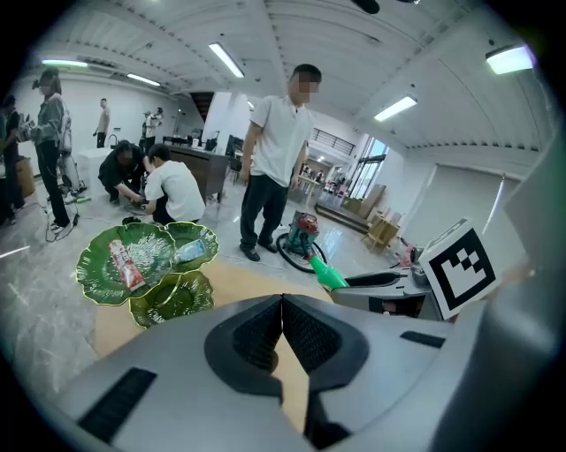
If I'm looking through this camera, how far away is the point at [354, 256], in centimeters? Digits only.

204.5

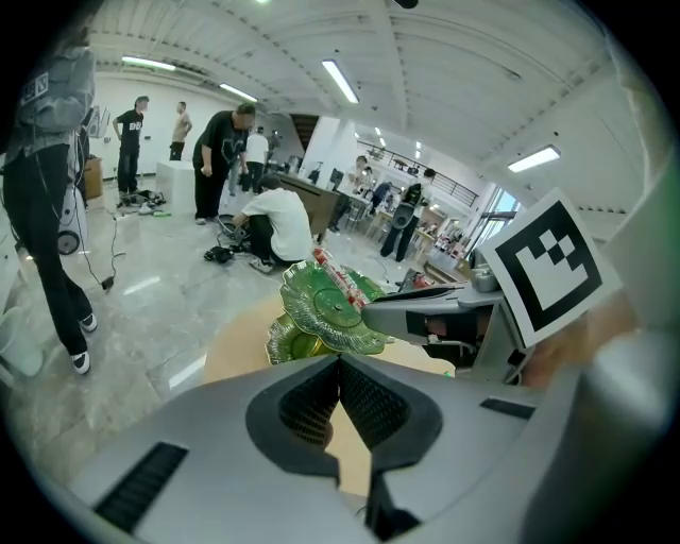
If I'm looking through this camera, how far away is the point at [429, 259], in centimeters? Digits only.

377.5

